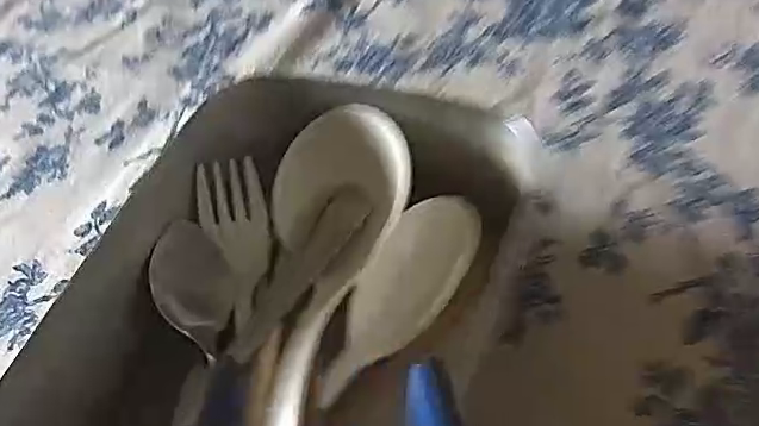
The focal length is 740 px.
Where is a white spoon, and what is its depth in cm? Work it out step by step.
Position in the image: (427, 254)
Edge pixels: (330, 405), (461, 199)
Apparent size = sqrt((461 - 330)^2 + (405 - 199)^2) = 244 px
Physical size ≈ 8.2 cm
Distance from the camera = focal length * physical size / apparent size = 740 * 8.2 / 244 = 24.9 cm
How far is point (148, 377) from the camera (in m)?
0.251
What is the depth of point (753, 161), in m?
0.269
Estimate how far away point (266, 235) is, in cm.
26.1
